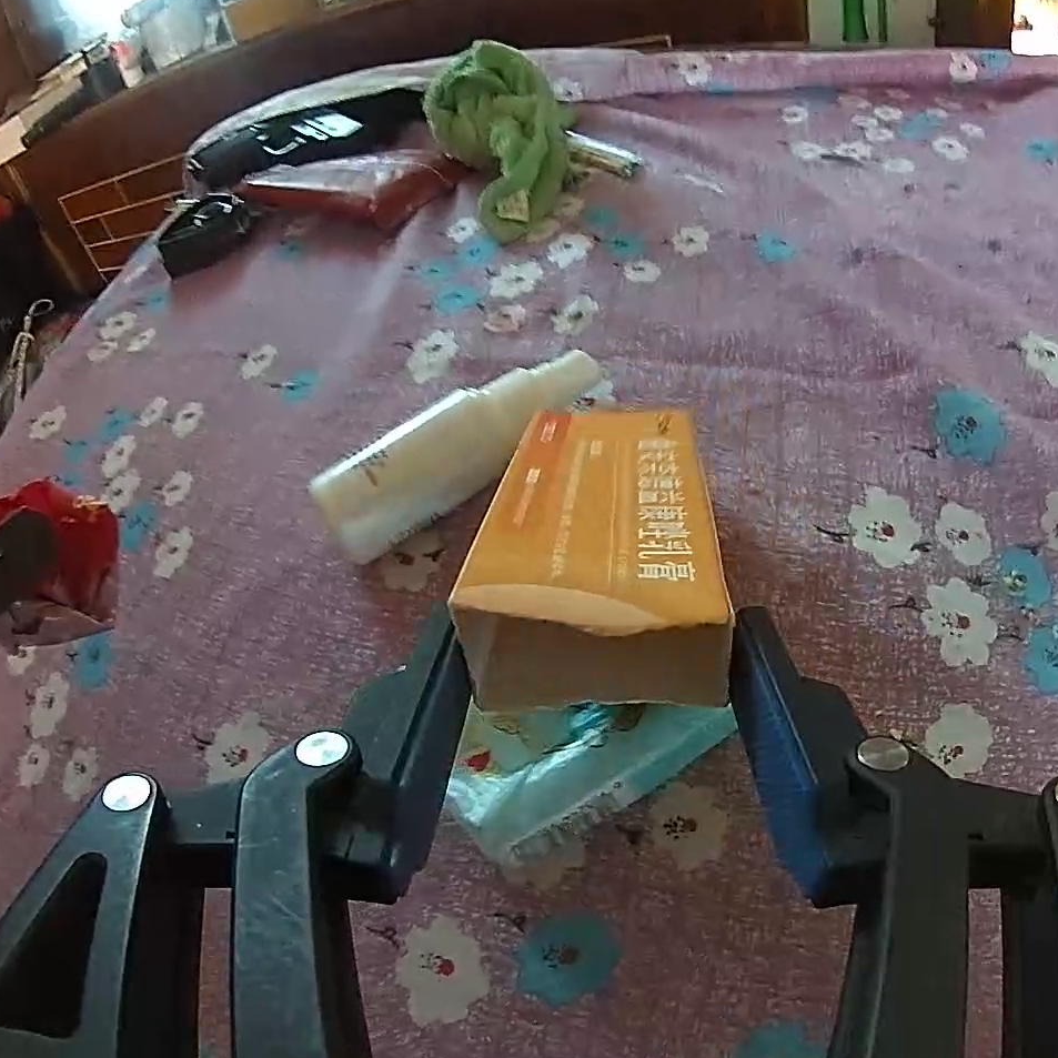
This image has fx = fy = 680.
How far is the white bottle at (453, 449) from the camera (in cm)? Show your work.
Real size ≈ 9.9 cm
Edges: (328, 529), (593, 360)
Size in pixels = √((593 − 328)² + (529 − 360)²) = 314 px
Distance = focal length × real size ÷ size in pixels = 680 × 9.9 ÷ 314 = 21.4 cm
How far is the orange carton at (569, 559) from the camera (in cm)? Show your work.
Real size ≈ 4.6 cm
Edges: (463, 563), (720, 555)
Size in pixels = √((720 − 463)² + (563 − 555)²) = 257 px
Distance = focal length × real size ÷ size in pixels = 680 × 4.6 ÷ 257 = 12.2 cm
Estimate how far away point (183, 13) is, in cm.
66.0
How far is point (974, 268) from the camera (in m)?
0.256
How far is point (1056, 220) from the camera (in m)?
0.275
